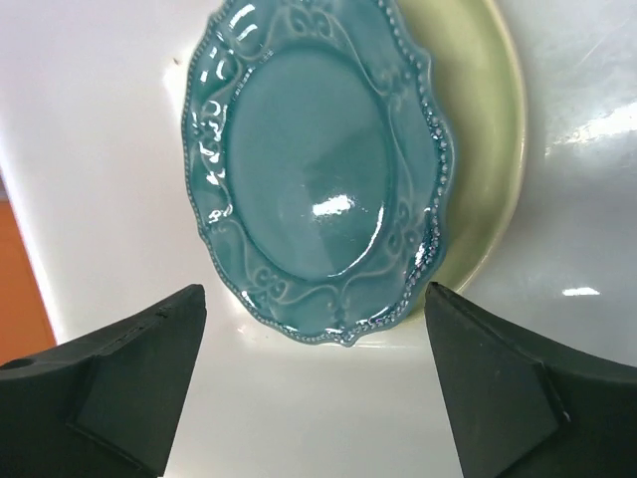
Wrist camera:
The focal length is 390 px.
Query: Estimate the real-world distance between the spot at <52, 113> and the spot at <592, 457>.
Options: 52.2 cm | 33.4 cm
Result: 33.4 cm
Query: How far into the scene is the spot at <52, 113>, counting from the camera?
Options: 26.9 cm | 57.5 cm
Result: 26.9 cm
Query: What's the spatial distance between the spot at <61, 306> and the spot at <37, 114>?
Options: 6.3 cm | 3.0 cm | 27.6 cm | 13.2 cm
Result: 13.2 cm
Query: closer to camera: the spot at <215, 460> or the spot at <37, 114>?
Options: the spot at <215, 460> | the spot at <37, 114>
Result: the spot at <215, 460>
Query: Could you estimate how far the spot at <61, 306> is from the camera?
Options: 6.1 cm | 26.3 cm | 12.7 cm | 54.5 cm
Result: 26.3 cm
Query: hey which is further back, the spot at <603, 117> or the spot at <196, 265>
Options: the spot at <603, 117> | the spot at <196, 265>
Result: the spot at <196, 265>
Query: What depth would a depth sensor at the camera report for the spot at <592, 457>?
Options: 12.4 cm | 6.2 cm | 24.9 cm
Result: 6.2 cm
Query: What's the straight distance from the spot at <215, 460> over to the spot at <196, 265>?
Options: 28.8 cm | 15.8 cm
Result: 15.8 cm
